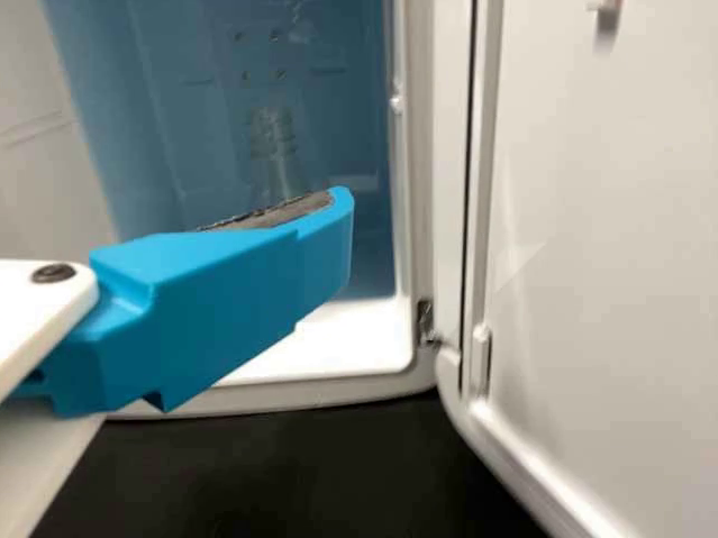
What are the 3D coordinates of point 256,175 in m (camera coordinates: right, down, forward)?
(-0.095, -0.086, 0.452)

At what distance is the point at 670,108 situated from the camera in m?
0.141

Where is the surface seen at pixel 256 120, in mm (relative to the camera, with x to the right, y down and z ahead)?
(-90, -131, 433)

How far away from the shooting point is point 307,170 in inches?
18.03

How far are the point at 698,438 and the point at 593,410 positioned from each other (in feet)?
0.138

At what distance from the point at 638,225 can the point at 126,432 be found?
1.076 feet

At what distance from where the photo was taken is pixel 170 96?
0.415 m

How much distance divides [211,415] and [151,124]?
9.94 inches

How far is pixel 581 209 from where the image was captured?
178 millimetres

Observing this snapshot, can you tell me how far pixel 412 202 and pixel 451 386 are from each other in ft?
0.373

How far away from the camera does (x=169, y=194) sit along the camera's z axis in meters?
0.445

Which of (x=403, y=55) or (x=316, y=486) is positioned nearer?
(x=403, y=55)

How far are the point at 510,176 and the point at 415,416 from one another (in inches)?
6.75

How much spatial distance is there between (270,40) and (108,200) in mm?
188

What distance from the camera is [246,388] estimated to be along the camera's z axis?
1.038 ft

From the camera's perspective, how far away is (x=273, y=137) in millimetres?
441

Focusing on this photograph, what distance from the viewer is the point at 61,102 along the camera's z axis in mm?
356

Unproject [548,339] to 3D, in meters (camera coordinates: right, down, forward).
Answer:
(0.083, 0.031, 0.215)

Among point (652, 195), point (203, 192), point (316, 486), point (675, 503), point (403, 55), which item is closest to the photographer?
point (652, 195)

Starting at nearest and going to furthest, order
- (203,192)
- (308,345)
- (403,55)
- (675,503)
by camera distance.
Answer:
(675,503) < (403,55) < (308,345) < (203,192)

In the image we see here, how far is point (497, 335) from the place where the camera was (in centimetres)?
24.3

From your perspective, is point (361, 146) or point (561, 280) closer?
point (561, 280)

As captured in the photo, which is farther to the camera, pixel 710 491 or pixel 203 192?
pixel 203 192
